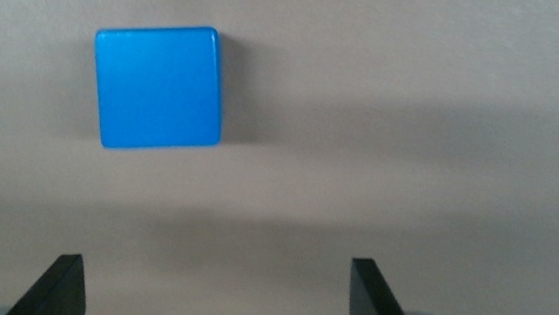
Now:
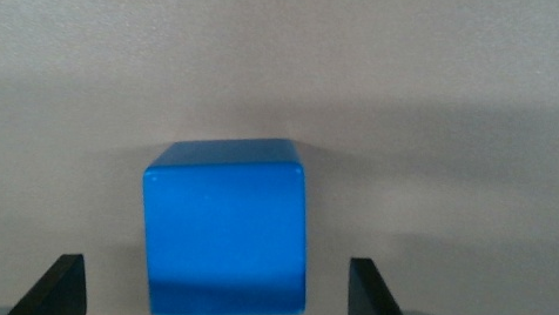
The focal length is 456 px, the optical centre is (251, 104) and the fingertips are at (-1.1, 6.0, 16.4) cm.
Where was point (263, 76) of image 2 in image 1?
out of view
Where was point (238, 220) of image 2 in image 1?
[168, 72]
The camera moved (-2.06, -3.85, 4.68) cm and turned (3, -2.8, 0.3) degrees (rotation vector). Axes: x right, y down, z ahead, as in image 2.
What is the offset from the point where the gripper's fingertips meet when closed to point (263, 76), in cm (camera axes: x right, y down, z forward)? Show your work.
Same point in image 1: out of view, so can't triangulate
Depth ≈ 18.2 cm
Right of the camera = (x − centre x) × depth ÷ focal length = (263 − 251) × 18.2 ÷ 456 = 0.5 cm
Down from the camera = (y − centre y) × depth ÷ focal length = (76 − 104) × 18.2 ÷ 456 = -1.1 cm
Offset = (right, down, depth) − fingertips = (0.5, -1.1, 18.2) − (-1.1, 6.0, 16.4) = (1.6, -7.1, 1.8) cm
Between the fingers? no
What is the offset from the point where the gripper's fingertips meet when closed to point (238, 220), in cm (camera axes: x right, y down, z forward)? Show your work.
Same point in image 1: (168, 72)
Lens distortion: small
With the camera's turn undone = (168, 72) rotated by (-3, 2.8, -0.3) degrees = (191, 96)
Parallax in y = 96 − 220 = -124 px
Pixels from centre = 96 − 104 = -8 px
Depth = (focal length × move down − pixels from centre × move ahead) ÷ parallax = (456 × (-3.85) − (-8) × 4.68) ÷ (-124) = (-1755.6 − (-37.44)) ÷ (-124) = -1718.16 ÷ (-124) = 13.9 cm
Right of the camera = (x − centre x) × depth ÷ focal length = (238 − 251) × 13.9 ÷ 456 = -0.4 cm
Down from the camera = (y − centre y) × depth ÷ focal length = (220 − 104) × 13.9 ÷ 456 = 3.5 cm
Offset = (right, down, depth) − fingertips = (-0.4, 3.5, 13.9) − (-1.1, 6.0, 16.4) = (0.7, -2.5, -2.5) cm
Between the fingers? no
